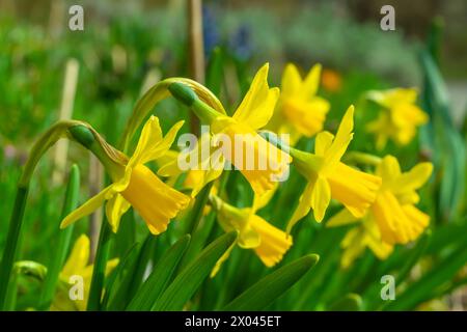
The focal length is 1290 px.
How far away from the viewer does the yellow flower at (139, 186) sit? Tell me briefly.
Maybe 45.6 centimeters.

Along the viewing direction, how far away is the long slender leaf at (272, 285)? Tell me briefly.
Maybe 49.7 centimeters.

How far is the narcissus flower at (245, 132) from the long slender leaf at (272, 285)? Tell me briefly.
About 7.7 centimeters.

So how long's the daffodil petal at (257, 102)? Tell me briefly.
Best guess, 2.2 centimeters.

Give me the width of the long slender leaf at (272, 285), please. Tell me briefly.
Close to 0.9 centimeters.

How far off is the daffodil petal at (257, 102) from whoever took this picture? Tell me briefly.
Approximately 45.1 centimeters.

